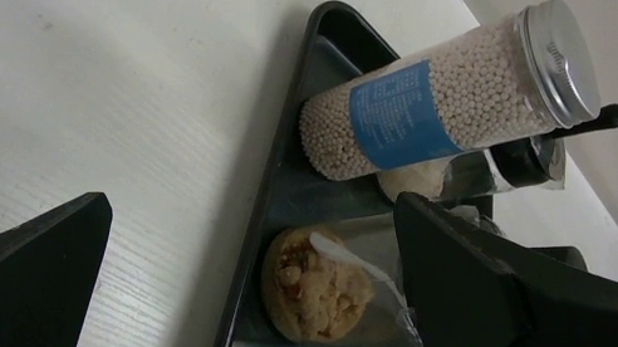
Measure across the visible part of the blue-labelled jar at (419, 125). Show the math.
Physical size ≈ 15.3 cm
Edge pixels: (315, 170), (588, 54)
Size in the image = √((588 − 315)² + (170 − 54)²) = 297 px
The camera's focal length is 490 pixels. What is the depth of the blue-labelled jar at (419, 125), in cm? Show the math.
Depth = focal length × physical size / size in the image = 490 × 15.3 / 297 = 25.2 cm
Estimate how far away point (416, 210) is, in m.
0.127
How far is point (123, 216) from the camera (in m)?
0.215
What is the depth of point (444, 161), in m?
0.333
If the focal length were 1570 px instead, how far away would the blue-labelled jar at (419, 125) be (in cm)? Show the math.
Depth = focal length × physical size / size in the image = 1570 × 15.3 / 297 = 80.9 cm
